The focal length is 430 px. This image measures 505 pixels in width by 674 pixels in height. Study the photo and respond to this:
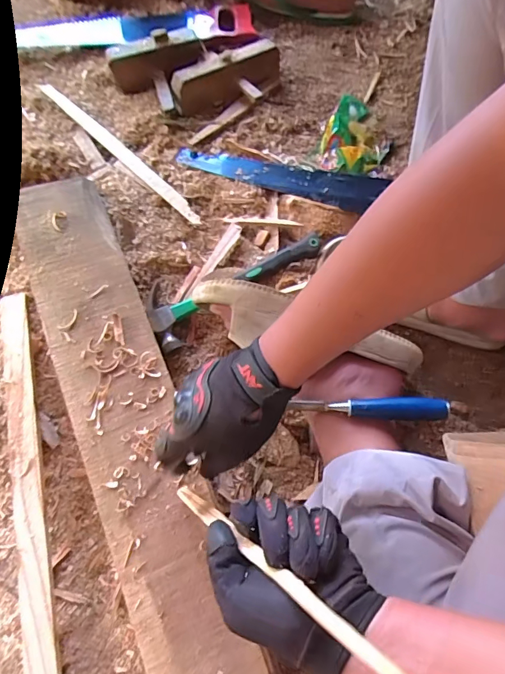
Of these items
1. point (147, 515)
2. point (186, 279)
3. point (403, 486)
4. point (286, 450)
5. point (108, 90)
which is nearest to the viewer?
point (403, 486)

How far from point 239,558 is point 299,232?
0.45 metres

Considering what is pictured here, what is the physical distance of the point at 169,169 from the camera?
0.67m

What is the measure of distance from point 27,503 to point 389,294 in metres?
0.47

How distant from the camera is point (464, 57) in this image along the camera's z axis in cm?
37.9

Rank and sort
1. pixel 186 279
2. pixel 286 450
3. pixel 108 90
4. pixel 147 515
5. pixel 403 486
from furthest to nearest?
pixel 108 90, pixel 186 279, pixel 286 450, pixel 147 515, pixel 403 486

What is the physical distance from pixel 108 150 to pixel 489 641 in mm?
734

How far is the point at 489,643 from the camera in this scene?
0.28m

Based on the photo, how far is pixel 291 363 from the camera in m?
0.36

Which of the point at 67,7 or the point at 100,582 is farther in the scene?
the point at 67,7

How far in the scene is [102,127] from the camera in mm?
681

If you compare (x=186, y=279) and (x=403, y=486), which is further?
(x=186, y=279)

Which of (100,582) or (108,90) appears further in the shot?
(108,90)

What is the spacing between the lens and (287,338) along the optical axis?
355 millimetres

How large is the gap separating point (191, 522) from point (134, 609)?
97 millimetres

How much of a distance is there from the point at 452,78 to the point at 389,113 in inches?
14.24

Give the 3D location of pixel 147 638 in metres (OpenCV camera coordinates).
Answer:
(-0.104, 0.299, 0.425)

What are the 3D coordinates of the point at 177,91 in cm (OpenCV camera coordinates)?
(-12.1, -39.3, 68.5)

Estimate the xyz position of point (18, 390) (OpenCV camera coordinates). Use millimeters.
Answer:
(-301, 69, 550)

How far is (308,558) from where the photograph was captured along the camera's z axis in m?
0.31

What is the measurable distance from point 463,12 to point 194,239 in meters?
0.41

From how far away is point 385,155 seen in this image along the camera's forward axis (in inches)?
27.63

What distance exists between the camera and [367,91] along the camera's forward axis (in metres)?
0.74
